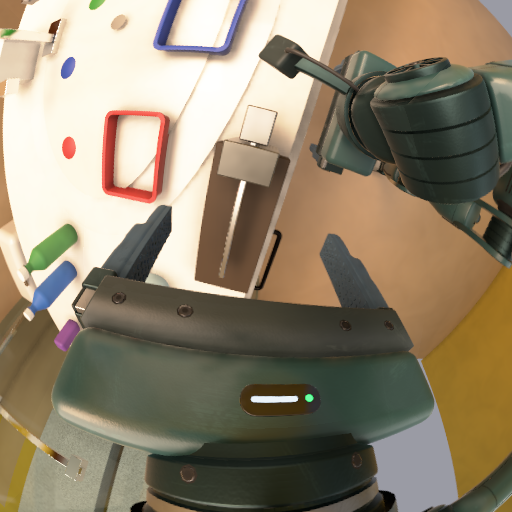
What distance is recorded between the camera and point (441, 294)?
1516mm

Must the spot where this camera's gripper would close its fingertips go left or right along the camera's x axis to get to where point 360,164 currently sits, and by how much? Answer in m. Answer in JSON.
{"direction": "right", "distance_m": 0.095}

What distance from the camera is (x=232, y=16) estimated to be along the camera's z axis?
169 mm

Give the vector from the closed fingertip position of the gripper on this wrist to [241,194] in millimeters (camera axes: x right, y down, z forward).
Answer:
(-13, -53, 94)

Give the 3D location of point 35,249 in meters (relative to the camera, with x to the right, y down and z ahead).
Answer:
(-0.429, -0.013, 0.273)

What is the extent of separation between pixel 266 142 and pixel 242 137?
0.026 meters

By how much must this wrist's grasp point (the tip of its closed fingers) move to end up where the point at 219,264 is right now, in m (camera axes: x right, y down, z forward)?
(-0.057, 0.032, 0.209)

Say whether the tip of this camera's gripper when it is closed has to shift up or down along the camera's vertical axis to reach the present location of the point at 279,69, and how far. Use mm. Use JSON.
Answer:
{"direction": "up", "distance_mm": 106}

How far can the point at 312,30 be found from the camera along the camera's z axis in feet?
0.587

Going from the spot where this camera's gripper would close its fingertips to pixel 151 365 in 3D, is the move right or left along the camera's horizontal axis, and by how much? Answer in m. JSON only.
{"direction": "left", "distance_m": 0.020}

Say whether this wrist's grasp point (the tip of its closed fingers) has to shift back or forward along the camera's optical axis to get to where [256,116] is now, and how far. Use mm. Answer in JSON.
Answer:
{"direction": "forward", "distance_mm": 42}

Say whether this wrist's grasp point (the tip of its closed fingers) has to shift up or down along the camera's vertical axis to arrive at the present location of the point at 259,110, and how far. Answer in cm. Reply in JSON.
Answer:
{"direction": "up", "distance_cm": 13.0}

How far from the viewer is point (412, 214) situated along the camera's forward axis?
45.89 inches

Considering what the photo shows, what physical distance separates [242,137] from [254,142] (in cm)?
1.4

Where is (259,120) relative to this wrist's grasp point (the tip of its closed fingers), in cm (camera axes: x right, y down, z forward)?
(0.7, -12.1, 4.4)

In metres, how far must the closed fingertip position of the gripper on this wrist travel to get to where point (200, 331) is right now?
0.105

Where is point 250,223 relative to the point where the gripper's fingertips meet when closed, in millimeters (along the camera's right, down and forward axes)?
(-4, -30, 165)

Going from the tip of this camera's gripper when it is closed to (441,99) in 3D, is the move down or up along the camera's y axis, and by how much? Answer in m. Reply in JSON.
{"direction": "up", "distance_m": 0.037}

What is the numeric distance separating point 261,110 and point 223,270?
211mm

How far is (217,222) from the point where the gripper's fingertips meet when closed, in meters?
0.179
